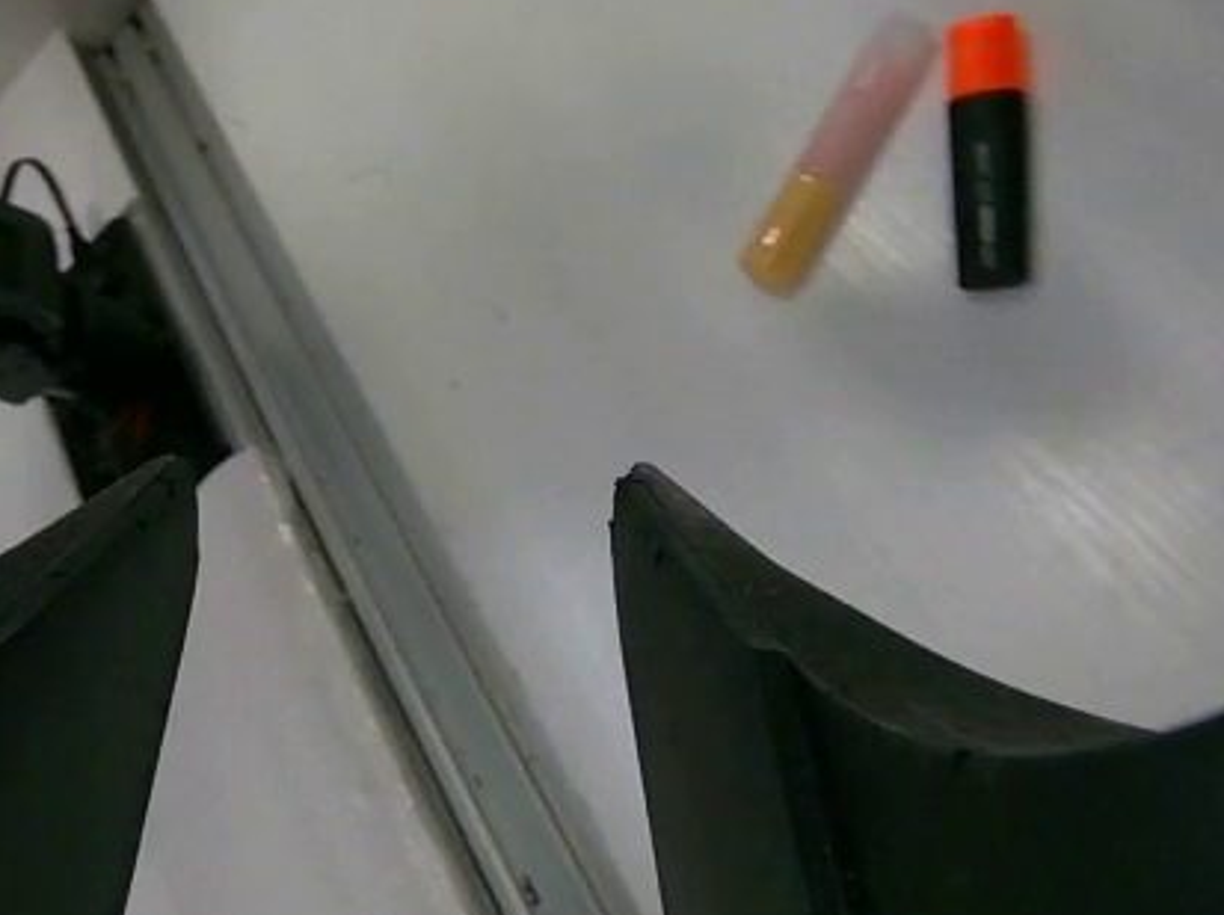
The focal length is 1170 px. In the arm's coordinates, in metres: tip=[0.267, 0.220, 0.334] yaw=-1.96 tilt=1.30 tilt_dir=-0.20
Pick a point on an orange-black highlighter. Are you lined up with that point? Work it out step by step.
Orange-black highlighter: at (991, 75)
Going straight down, the gripper lands at: (959, 675)
Error right in the image ≈ 0.047 m
Error up in the image ≈ 0.210 m
Image right, in the arm's axes = (cos(yaw), sin(yaw)) = (cos(-1.96), sin(-1.96)) = (-0.379, -0.925)
Image up, in the arm's axes = (-sin(yaw), cos(yaw)) = (0.925, -0.379)
Move = error right · image right + error up · image up = 0.047 · (-0.379, -0.925) + 0.210 · (0.925, -0.379) = (0.176, -0.123) m
New position = tip + move = (0.267, 0.220) + (0.176, -0.123) = (0.443, 0.097) m
Distance to move = √(0.176² + (-0.123)²) = 0.215 m
Lined up (within 0.02 m)? 0.215 ≥ 0.02, so no
